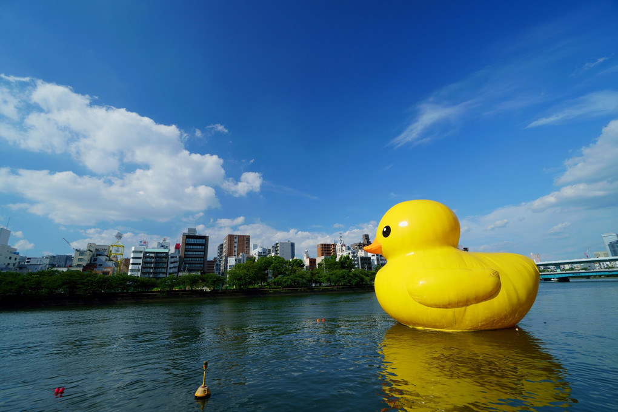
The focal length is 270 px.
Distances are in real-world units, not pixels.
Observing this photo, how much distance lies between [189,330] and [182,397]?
15.4 meters

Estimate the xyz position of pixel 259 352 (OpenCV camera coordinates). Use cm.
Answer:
(-263, 778, 1455)

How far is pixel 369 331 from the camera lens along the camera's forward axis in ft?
60.6

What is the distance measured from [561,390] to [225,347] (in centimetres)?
1519

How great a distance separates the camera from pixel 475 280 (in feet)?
41.2

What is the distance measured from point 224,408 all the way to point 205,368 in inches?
55.7

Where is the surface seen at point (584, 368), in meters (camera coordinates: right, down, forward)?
(10.56, 6.19, 10.45)

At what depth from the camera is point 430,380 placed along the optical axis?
9344mm

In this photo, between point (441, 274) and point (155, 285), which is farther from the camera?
point (155, 285)

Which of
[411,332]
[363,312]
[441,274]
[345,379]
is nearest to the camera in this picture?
[345,379]

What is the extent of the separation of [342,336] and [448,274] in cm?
835

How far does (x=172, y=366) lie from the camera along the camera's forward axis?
501 inches

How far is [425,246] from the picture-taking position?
14.9 m

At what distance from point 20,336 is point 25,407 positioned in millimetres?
21148

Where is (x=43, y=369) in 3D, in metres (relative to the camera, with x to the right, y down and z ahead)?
(-13.25, 8.15, 13.66)

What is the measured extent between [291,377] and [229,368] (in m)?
3.29

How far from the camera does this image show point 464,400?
7828 mm

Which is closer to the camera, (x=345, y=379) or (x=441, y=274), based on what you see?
(x=345, y=379)

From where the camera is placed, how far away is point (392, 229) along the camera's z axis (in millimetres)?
15914

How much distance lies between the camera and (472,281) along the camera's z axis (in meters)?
12.5

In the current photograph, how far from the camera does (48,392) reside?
1041 cm

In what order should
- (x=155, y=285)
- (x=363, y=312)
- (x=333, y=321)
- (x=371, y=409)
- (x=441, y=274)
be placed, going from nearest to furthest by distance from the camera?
(x=371, y=409)
(x=441, y=274)
(x=333, y=321)
(x=363, y=312)
(x=155, y=285)

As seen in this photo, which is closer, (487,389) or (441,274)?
(487,389)
